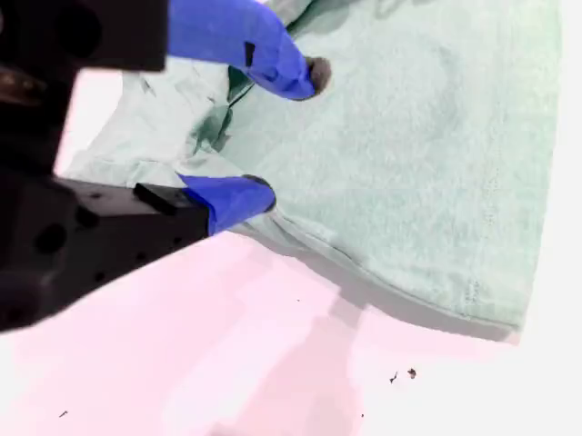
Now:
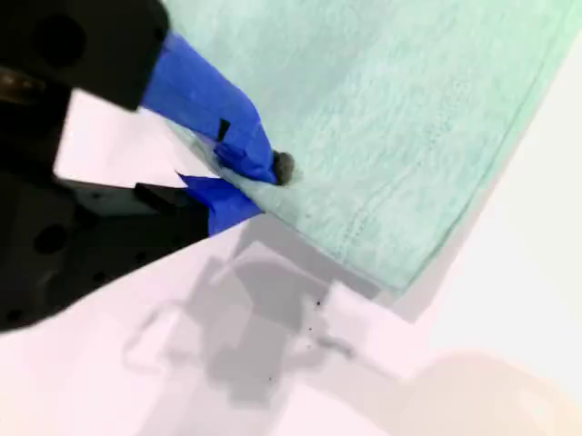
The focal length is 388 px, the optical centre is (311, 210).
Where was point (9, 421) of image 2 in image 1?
out of view
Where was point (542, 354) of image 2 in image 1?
out of view
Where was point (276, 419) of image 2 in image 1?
out of view
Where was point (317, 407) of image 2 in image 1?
out of view
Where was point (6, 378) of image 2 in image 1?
out of view
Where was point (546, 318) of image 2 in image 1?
out of view
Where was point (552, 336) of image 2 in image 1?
out of view
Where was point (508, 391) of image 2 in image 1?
out of view
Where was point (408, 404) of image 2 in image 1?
out of view
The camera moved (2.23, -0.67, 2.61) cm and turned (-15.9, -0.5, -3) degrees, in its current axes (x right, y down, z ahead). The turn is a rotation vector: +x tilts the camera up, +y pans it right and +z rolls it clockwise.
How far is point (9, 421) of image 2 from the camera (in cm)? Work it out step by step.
Same point in image 1: out of view, so can't triangulate
Depth by eye ≈ 18.1 cm
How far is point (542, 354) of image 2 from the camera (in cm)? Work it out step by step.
Same point in image 1: out of view, so can't triangulate
Depth by eye ≈ 9.7 cm
